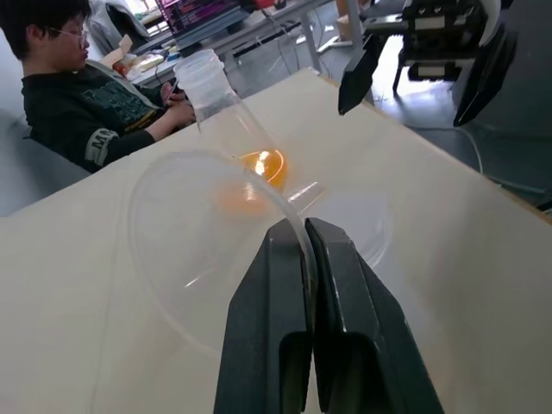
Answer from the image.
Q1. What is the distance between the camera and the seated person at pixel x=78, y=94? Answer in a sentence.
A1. Measured from the camera, the seated person at pixel x=78, y=94 is 88.8 centimetres away.

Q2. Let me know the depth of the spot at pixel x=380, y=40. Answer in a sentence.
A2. The distance from the camera to the spot at pixel x=380, y=40 is 26.1 centimetres.

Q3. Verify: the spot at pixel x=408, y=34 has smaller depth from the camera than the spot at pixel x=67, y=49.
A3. Yes.

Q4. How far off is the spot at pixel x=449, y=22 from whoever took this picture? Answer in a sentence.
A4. From the lens, the spot at pixel x=449, y=22 is about 22.8 centimetres away.

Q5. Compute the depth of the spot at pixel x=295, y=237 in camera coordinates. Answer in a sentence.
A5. The camera is separated from the spot at pixel x=295, y=237 by 7.8 centimetres.

